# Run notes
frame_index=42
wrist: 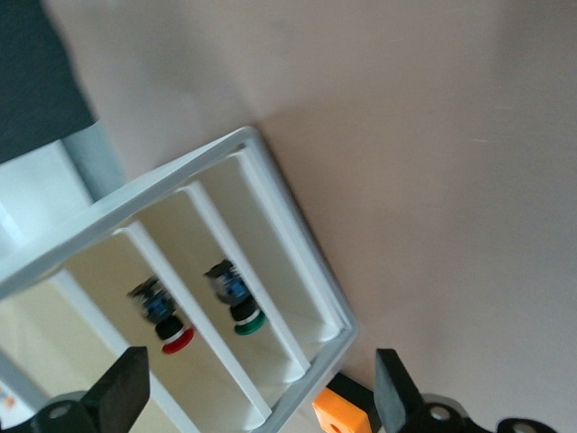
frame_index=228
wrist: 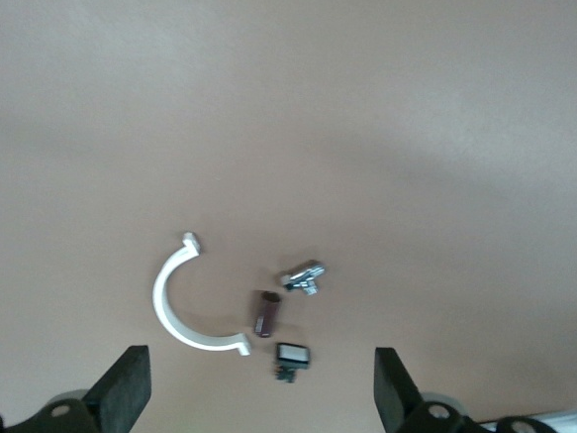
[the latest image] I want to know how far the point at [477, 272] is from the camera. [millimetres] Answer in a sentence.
Its depth is about 562 mm.
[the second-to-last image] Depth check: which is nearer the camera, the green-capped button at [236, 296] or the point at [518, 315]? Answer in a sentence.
Pretty sure it's the point at [518, 315].
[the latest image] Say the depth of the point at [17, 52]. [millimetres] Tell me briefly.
Close to 434 mm.
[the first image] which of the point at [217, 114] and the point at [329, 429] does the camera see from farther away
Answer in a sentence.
It would be the point at [329, 429].
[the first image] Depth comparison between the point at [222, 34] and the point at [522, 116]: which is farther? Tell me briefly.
The point at [222, 34].
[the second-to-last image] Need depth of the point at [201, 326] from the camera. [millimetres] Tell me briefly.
Somewhere near 355 mm.
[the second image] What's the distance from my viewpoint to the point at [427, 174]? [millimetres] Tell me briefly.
Close to 511 mm.
